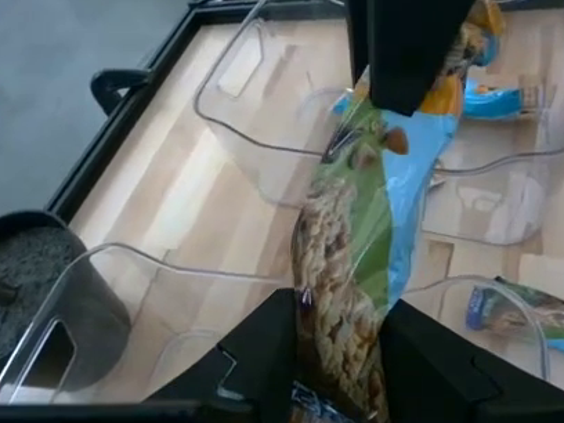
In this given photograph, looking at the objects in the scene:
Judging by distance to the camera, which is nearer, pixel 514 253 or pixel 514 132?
pixel 514 253

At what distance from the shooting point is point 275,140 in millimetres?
436

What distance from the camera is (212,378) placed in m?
0.064

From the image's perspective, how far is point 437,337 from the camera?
0.077 m

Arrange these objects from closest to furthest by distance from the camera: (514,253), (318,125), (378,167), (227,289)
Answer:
(378,167) → (514,253) → (227,289) → (318,125)

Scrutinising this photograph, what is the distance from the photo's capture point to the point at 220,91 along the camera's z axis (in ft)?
1.164

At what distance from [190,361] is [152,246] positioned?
11.9 centimetres

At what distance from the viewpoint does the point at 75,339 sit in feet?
0.936

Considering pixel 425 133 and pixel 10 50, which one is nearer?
pixel 425 133

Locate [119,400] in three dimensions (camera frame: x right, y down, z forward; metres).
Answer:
(-0.119, 0.138, 0.323)

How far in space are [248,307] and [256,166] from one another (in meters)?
0.108

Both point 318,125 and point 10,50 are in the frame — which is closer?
point 318,125

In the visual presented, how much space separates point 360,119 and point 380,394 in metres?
0.062

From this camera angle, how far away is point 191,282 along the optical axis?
367 mm

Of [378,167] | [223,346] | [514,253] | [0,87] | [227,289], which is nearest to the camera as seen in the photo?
[223,346]

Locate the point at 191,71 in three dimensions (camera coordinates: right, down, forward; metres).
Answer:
(-0.109, -0.169, 0.549)

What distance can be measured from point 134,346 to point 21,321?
0.088 metres

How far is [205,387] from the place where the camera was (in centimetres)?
6.1

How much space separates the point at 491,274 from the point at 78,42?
2.960 m

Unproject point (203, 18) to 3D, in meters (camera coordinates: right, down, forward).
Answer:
(-0.102, -0.252, 0.597)

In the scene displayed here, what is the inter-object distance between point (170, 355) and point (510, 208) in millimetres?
274

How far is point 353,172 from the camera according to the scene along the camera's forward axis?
4.01 inches

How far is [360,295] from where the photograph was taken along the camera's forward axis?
0.297ft
